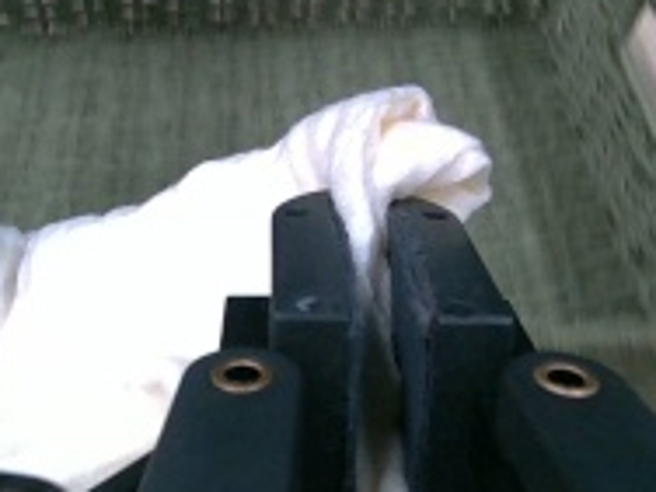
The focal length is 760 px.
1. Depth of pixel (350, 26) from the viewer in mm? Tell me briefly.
436 millimeters from the camera.
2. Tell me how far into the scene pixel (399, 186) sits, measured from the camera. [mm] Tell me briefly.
About 111 millimeters from the camera.
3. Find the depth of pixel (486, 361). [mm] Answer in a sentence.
The camera is 76 millimeters from pixel (486, 361).
